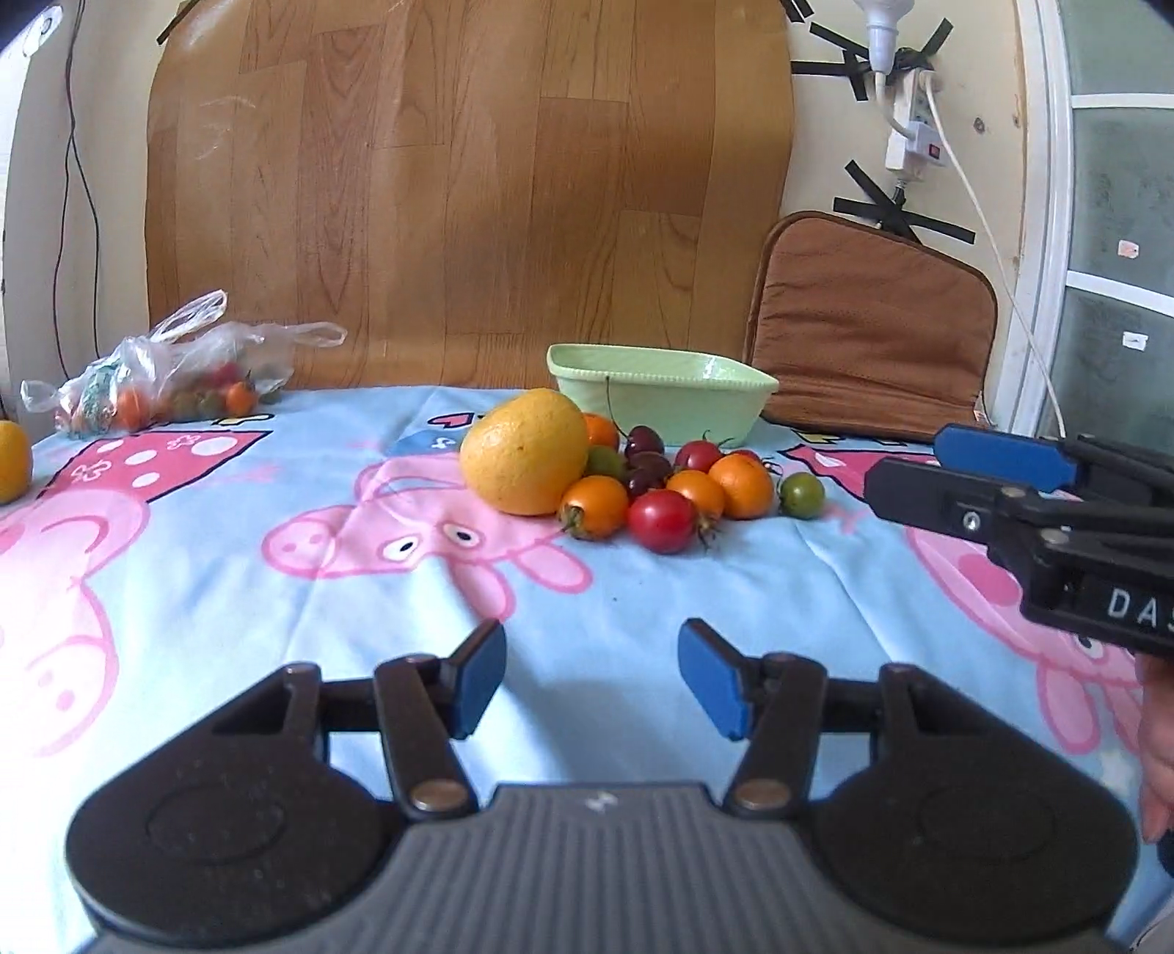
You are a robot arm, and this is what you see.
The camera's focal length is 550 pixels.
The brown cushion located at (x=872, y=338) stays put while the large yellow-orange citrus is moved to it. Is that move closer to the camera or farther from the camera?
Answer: farther
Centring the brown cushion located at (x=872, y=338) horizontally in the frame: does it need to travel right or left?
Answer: left
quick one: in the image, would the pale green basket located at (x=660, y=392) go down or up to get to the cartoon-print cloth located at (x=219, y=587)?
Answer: down
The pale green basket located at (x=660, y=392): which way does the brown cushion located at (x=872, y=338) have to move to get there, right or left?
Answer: left
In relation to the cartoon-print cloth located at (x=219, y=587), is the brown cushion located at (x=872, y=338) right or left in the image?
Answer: right
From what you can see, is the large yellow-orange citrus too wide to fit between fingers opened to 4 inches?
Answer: Nope.
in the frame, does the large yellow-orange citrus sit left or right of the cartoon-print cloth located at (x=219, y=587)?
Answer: right
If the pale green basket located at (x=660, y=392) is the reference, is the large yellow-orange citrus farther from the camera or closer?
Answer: closer
